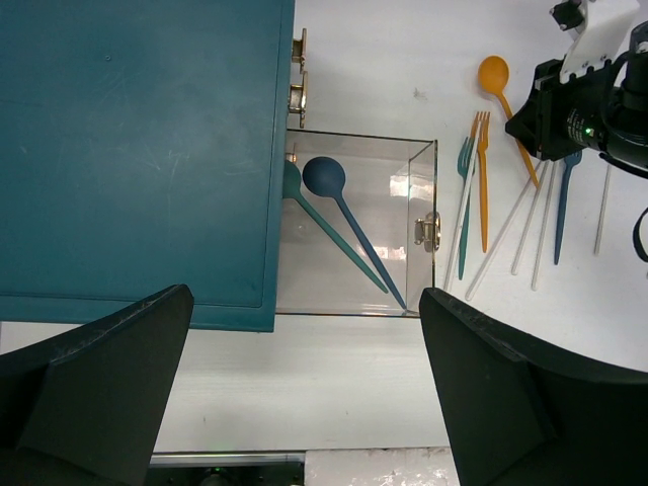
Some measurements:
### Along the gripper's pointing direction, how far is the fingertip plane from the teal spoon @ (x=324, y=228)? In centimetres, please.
19

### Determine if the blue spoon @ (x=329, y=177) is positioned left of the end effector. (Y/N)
N

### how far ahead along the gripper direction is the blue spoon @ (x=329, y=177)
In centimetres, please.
22

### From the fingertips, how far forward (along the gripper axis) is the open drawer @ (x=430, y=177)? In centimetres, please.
30

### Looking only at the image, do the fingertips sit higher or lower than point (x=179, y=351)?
higher

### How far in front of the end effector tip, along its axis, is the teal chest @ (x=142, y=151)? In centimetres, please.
12

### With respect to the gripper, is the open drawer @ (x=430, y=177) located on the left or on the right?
right

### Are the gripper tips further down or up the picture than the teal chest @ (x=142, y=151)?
down

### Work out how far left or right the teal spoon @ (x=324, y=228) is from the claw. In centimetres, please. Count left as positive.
-1

